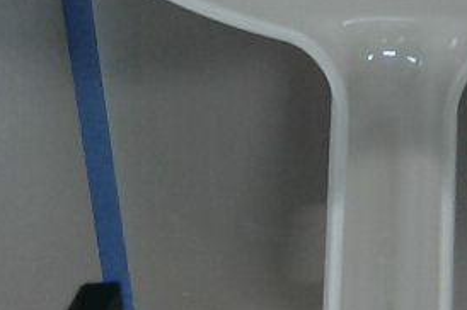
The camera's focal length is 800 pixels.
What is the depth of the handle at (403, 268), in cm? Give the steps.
Real size ≈ 3.0 cm
Edges: (326, 266), (451, 270)
Size in pixels = sqrt((451 - 326)^2 + (270 - 266)^2) = 125 px
Distance = focal length * real size / size in pixels = 800 * 3.0 / 125 = 19.2 cm
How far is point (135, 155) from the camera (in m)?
0.270
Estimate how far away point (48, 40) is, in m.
0.261
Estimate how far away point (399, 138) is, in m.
0.201
